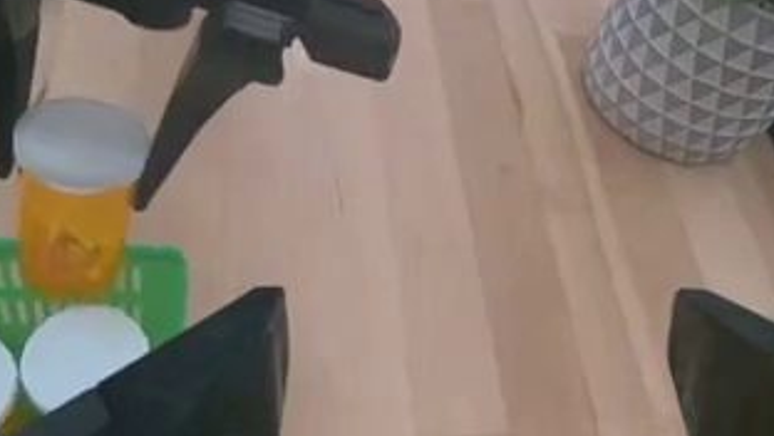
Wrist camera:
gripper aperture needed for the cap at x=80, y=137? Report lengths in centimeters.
4.3 cm.

